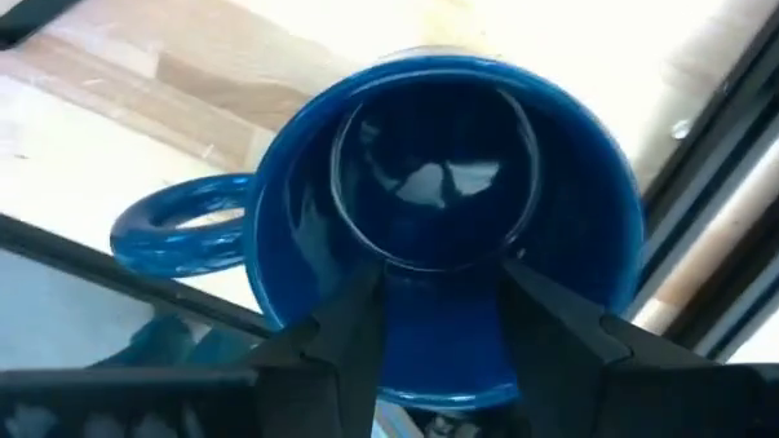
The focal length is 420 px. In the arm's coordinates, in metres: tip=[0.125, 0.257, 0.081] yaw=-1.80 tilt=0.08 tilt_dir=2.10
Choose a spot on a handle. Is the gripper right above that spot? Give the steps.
Handle: pixel (164, 251)
Going straight down, the gripper lands at: (448, 194)
Error right in the picture ≈ -0.082 m
Error up in the picture ≈ -0.001 m
Picture right, in the arm's axes = (cos(yaw), sin(yaw)) = (cos(-1.80), sin(-1.80)) = (-0.227, -0.974)
Picture up, in the arm's axes = (-sin(yaw), cos(yaw)) = (0.974, -0.227)
Move = error right × picture right + error up × picture up = -0.082 × (-0.227, -0.974) + (-0.001) × (0.974, -0.227) = (0.018, 0.080) m
New position = tip + move = (0.125, 0.257) + (0.018, 0.080) = (0.143, 0.337) m
Distance to move = √(0.018² + 0.080²) = 0.082 m
Lined up (within 0.02 m)? 0.082 ≥ 0.02, so no
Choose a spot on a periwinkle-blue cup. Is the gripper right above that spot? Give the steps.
Periwinkle-blue cup: pixel (443, 168)
Going straight down, the gripper lands at: (448, 194)
Error right in the picture ≈ -0.002 m
Error up in the picture ≈ 0.010 m
Picture right, in the arm's axes = (cos(yaw), sin(yaw)) = (cos(-1.80), sin(-1.80)) = (-0.227, -0.974)
Picture up, in the arm's axes = (-sin(yaw), cos(yaw)) = (0.974, -0.227)
Move = error right × picture right + error up × picture up = -0.002 × (-0.227, -0.974) + 0.010 × (0.974, -0.227) = (0.010, 0.000) m
New position = tip + move = (0.125, 0.257) + (0.010, 0.000) = (0.135, 0.257) m
Distance to move = √(0.010² + 0.000²) = 0.010 m
Lined up (within 0.02 m)? 0.010 < 0.02, so yes
